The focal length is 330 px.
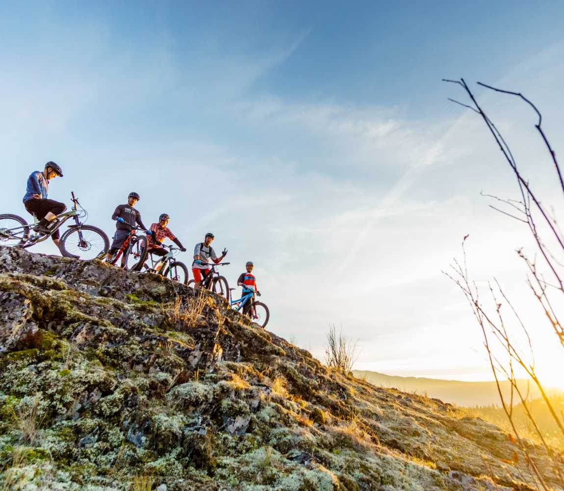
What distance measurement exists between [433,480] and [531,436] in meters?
9.94

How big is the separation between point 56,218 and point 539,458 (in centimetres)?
1381

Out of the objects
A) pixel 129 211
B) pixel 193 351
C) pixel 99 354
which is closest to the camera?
pixel 99 354

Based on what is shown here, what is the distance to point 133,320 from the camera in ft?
21.8

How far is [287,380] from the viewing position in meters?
7.63

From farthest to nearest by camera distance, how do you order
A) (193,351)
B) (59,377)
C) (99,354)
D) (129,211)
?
(129,211) → (193,351) → (99,354) → (59,377)

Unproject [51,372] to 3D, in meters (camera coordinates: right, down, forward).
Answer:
(-3.17, 1.75, 4.55)

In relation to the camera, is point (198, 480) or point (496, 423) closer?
point (198, 480)

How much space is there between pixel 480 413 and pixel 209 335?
12632 mm

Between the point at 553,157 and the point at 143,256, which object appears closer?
the point at 553,157

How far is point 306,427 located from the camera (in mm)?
5715

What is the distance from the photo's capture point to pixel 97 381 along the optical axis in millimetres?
4664

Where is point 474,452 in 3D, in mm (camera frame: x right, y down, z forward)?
(4442, 4770, 7613)

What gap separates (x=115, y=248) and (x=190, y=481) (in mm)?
7386

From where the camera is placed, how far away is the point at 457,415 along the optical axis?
11281 mm

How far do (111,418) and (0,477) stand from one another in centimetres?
135

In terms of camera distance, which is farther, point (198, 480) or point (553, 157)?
point (198, 480)

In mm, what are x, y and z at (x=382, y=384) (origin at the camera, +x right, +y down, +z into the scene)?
(4726, 6496, 15508)

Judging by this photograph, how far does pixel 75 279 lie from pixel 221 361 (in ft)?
13.3

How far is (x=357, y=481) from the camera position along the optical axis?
465 centimetres

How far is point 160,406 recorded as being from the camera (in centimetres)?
481

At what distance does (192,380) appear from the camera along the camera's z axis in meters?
5.64

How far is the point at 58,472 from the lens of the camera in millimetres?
3373
